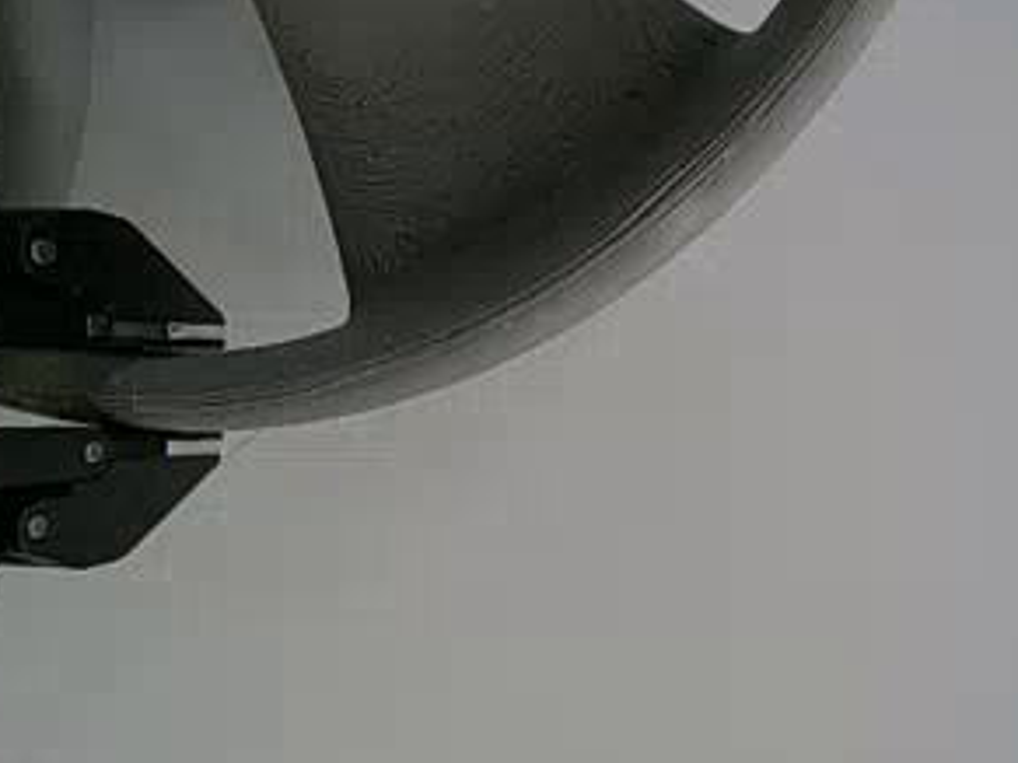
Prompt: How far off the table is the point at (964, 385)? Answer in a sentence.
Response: Its height is 0 cm.

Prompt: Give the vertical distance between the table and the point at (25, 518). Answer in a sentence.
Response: Its height is 12 cm.

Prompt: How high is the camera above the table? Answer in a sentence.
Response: The camera is at 21 cm.

